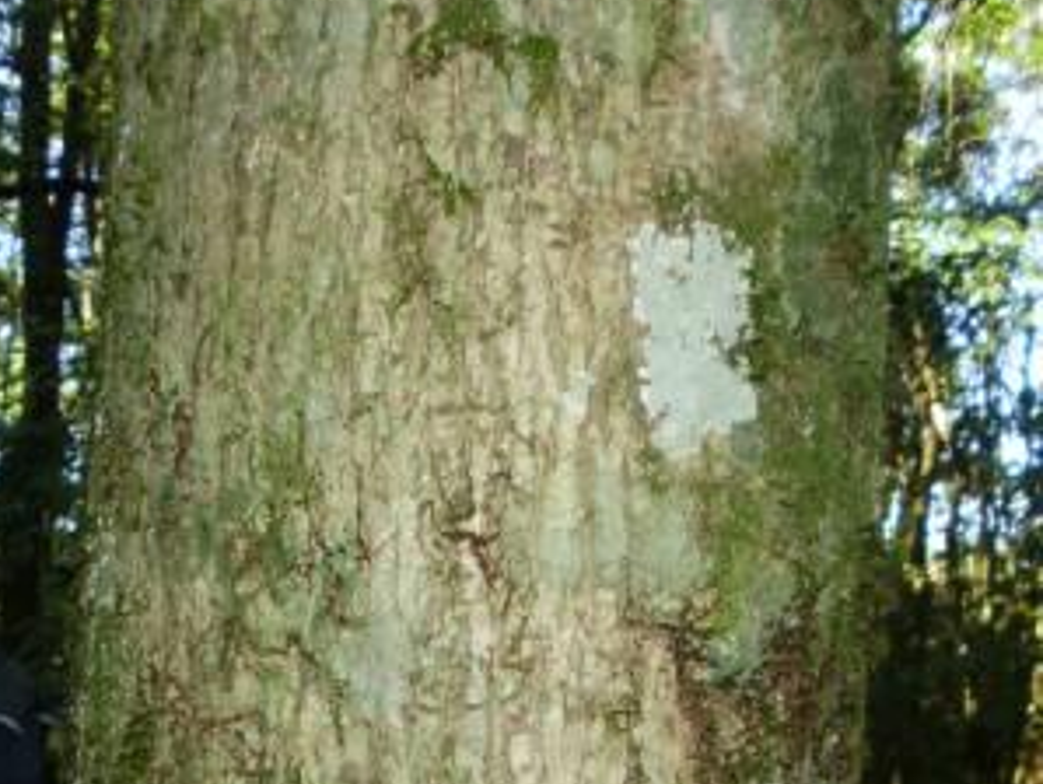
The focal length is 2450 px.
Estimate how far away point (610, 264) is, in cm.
133.3
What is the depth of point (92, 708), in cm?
144.8
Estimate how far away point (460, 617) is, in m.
1.336
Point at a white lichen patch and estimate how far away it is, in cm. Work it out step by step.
Location: (691, 334)
Endpoints: (684, 232), (698, 449)
Apparent size = √((698 - 684)² + (449 - 232)²) = 217 px
Actual size ≈ 11.9 cm
Distance = focal length · actual size / apparent size = 2450 · 11.9 / 217 = 134.4 cm
